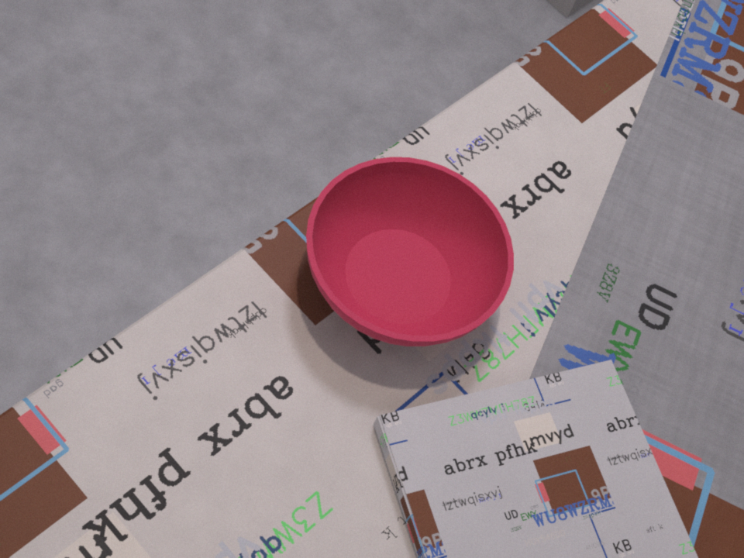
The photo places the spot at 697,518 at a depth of 52.9 centimeters.
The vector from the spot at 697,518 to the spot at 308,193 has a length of 115.7 centimeters.
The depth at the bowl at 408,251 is 56.7 centimeters.
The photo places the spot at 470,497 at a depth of 50.1 centimeters.
